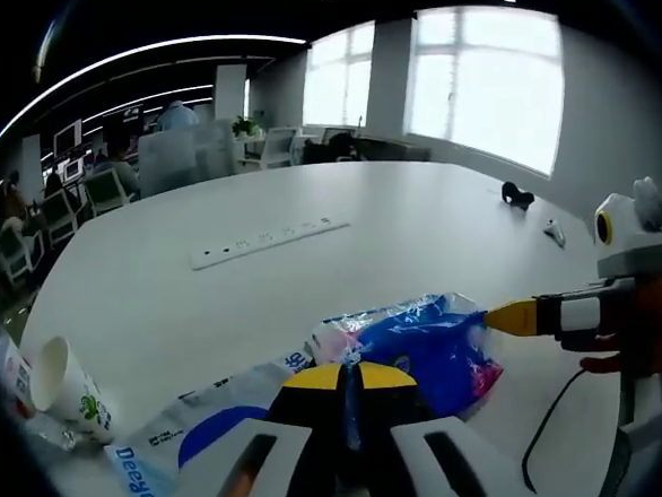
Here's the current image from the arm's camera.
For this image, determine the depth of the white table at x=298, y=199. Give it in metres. Looks like 0.577 metres.
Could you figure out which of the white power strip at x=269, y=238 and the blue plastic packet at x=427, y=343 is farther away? The white power strip is further.
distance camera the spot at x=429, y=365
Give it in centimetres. Approximately 13.4 centimetres.
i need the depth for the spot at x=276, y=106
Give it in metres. It's roughly 4.592 metres from the lens.
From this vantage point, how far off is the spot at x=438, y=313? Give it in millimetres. It's 169 millimetres away.
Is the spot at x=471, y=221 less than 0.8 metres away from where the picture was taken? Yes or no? Yes
